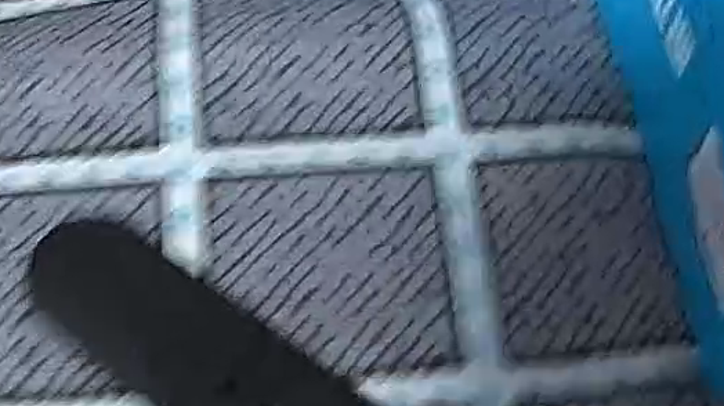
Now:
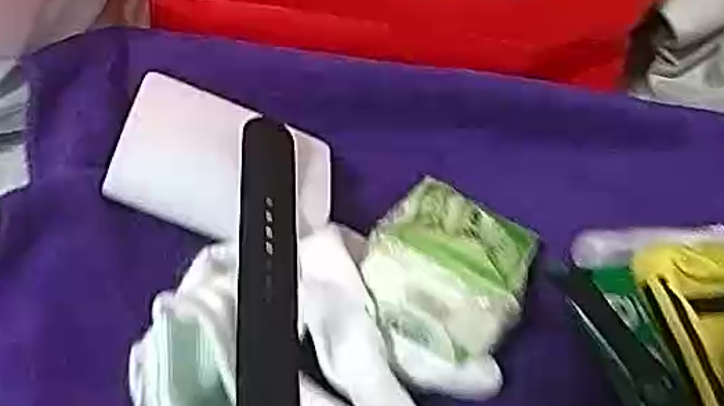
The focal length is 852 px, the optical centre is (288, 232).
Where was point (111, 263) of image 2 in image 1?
out of view
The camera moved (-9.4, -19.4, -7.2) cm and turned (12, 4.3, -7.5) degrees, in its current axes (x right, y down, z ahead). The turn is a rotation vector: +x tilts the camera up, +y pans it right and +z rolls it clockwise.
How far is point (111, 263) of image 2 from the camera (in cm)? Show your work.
Match in image 1: out of view, so can't triangulate
Depth by eye ≈ 29.5 cm
